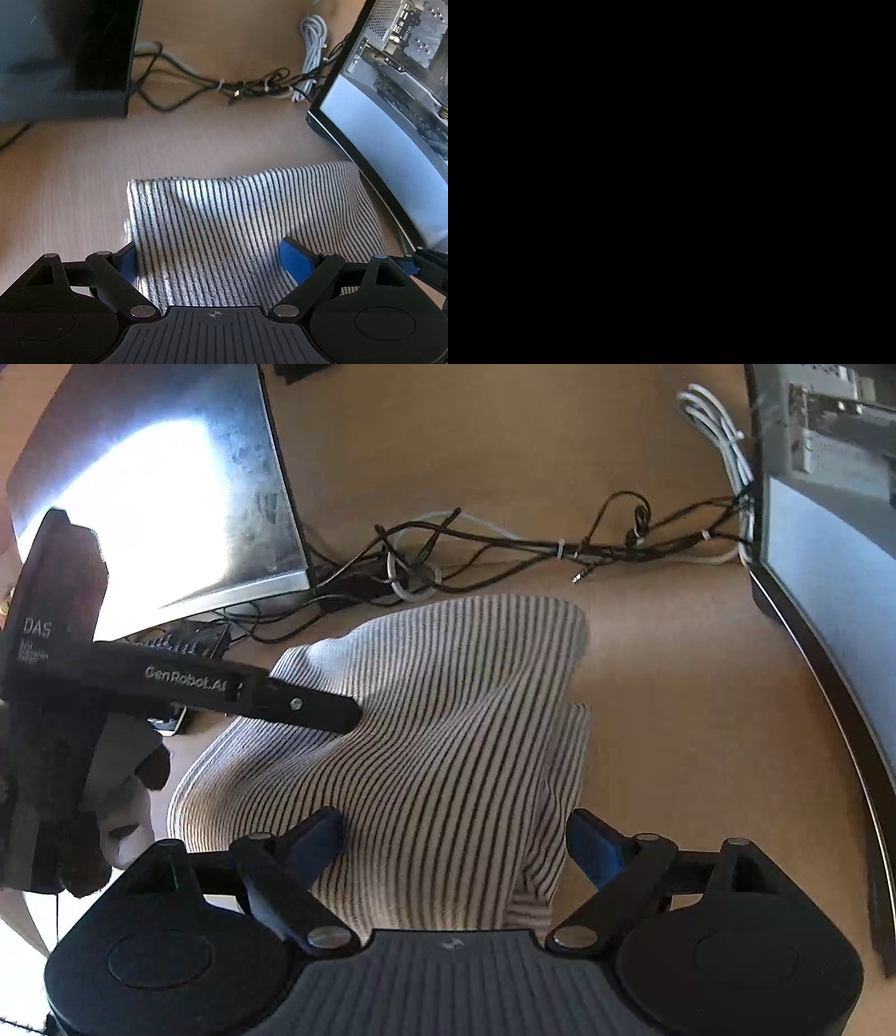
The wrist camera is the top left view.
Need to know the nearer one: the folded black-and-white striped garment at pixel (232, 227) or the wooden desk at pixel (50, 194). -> That would be the folded black-and-white striped garment.
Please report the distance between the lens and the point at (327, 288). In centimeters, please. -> Roughly 7.0 cm.
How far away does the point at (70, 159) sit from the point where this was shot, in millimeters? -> 206 mm from the camera.
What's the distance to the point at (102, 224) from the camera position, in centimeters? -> I'd estimate 17.9 cm.
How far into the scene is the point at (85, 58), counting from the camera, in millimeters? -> Approximately 107 mm.
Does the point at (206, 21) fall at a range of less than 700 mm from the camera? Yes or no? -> Yes.
